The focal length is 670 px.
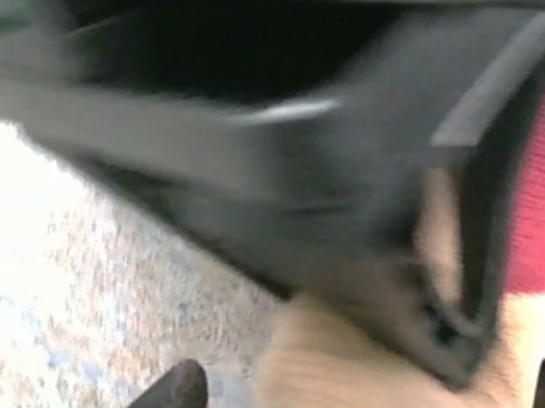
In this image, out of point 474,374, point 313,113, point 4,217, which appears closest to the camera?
point 313,113

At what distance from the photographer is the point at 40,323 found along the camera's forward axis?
143mm

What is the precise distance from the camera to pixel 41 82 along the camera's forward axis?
0.064m

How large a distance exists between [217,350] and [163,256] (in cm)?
2.4

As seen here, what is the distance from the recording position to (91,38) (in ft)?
0.185

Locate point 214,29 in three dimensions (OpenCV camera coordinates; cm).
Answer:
(-0.5, -1.5, 5.8)

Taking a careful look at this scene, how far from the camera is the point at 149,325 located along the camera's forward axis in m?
0.149

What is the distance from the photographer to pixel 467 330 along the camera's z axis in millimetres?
110

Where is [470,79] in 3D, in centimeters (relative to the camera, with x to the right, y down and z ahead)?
(1.8, -1.1, 5.8)

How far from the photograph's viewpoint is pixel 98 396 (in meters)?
0.140

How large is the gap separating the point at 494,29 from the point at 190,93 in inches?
1.12

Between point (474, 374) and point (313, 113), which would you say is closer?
point (313, 113)

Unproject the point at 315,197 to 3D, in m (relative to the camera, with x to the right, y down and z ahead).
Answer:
(0.003, -0.001, 0.051)

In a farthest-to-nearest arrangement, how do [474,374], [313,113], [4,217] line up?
[4,217], [474,374], [313,113]

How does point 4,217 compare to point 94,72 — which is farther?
point 4,217

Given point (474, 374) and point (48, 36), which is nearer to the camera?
point (48, 36)

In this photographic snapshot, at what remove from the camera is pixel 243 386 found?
0.149m

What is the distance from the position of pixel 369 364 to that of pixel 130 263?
0.211 feet

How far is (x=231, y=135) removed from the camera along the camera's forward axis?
2.00 inches

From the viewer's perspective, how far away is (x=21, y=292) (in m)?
0.144

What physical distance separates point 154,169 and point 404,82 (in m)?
0.024

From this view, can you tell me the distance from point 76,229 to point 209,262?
0.030 m
